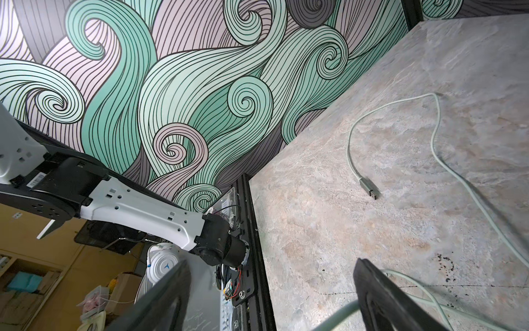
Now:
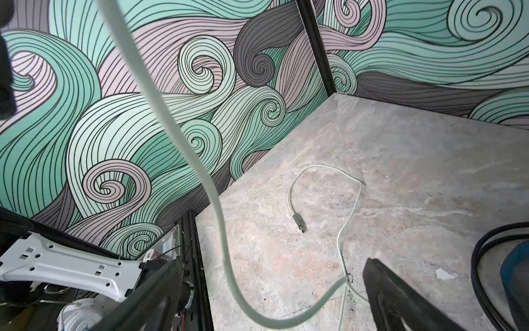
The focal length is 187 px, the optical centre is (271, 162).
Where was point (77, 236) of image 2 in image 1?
[155, 192]
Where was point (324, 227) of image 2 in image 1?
[405, 196]
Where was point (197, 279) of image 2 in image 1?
[252, 239]
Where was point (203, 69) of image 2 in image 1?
[250, 13]
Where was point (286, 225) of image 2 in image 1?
[349, 191]
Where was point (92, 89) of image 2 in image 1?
[149, 51]
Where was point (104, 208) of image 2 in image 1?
[172, 168]
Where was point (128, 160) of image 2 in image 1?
[186, 123]
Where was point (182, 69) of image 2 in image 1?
[228, 17]
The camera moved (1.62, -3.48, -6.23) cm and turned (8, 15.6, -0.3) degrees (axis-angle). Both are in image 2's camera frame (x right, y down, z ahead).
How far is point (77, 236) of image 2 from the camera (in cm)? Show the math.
In image 1: (155, 192)
Lens distortion: small
Without the rotation = (155, 192) rotated by (-8, -15.6, 0.3) degrees = (60, 231)
Shift in x = 60 − 77 = -17 px
Pixels from centre = 60 − 271 = -211 px
Depth = (focal length × move right − pixels from centre × move ahead) / shift = (187 × 1.62 − (-211) × (-6.23)) / (-17) = (302.94 − 1314.53) / (-17) = -1011.59 / (-17) = 59.5 cm
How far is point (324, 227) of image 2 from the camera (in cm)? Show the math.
In image 1: (405, 196)
Lens distortion: small
Without the rotation = (405, 196) rotated by (-8, -15.6, 0.3) degrees = (342, 218)
Shift in x = 342 − 324 = 18 px
Pixels from centre = 342 − 271 = 71 px
Depth = (focal length × move right − pixels from centre × move ahead) / shift = (187 × 1.62 − 71 × (-6.23)) / 18 = (302.94 − (-442.33)) / 18 = 745.27 / 18 = 41.4 cm
